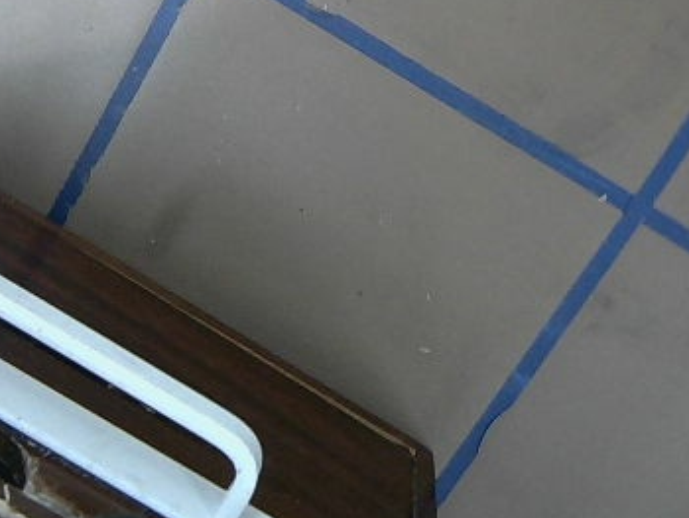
In this image, the depth of the surface at (400,219) is roughly 454 millimetres.
Relative to the camera, the surface at (117,501) sits at a depth of 309 millimetres.
The Euclidean distance from the surface at (426,310) to the surface at (217,436) measures 175 millimetres.
